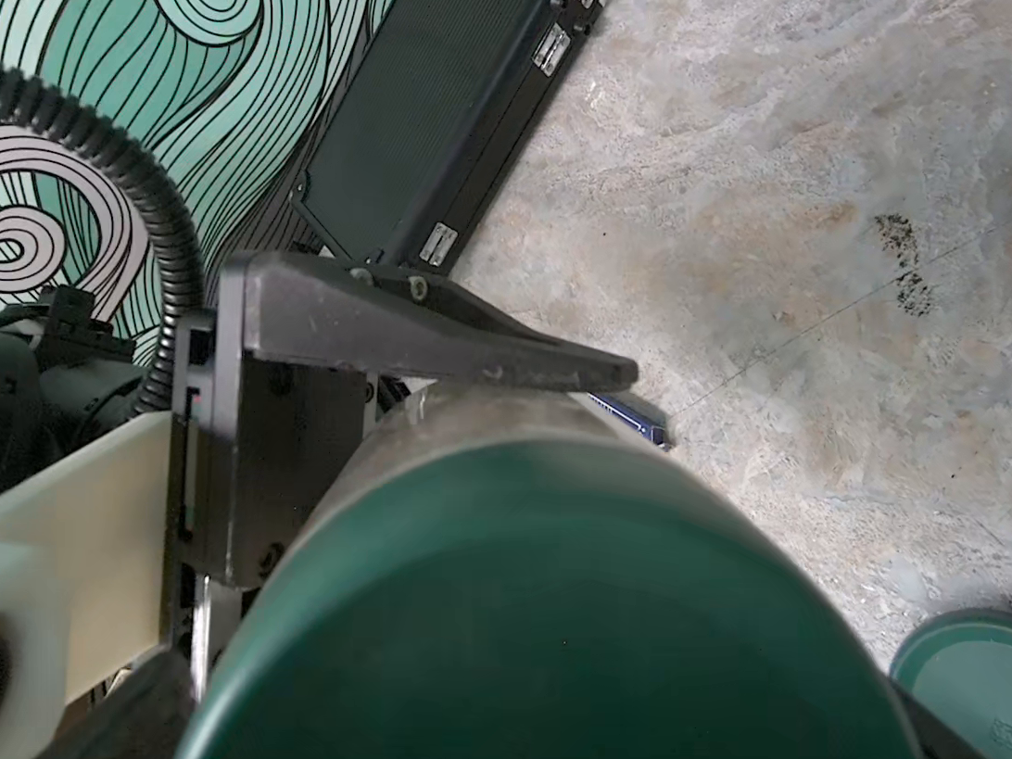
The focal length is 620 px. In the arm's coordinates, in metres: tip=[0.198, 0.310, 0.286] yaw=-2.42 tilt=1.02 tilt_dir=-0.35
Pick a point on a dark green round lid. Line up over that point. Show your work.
Dark green round lid: pixel (1000, 678)
Going straight down, the gripper lands at: (853, 628)
Offset right in the picture ≈ 0.053 m
Offset up in the picture ≈ -0.016 m
Picture right, in the arm's axes = (cos(yaw), sin(yaw)) = (cos(-2.42), sin(-2.42)) = (-0.751, -0.661)
Picture up, in the arm's axes = (-sin(yaw), cos(yaw)) = (0.661, -0.751)
Move = offset right · picture right + offset up · picture up = 0.053 · (-0.751, -0.661) + (-0.016) · (0.661, -0.751) = (-0.050, -0.023) m
Target = tip + move = (0.198, 0.310) + (-0.050, -0.023) = (0.148, 0.287) m
Distance to move = √((-0.050)² + (-0.023)²) = 0.055 m
Lined up before the move (within 0.02 m)? 0.055 ≥ 0.02, so no
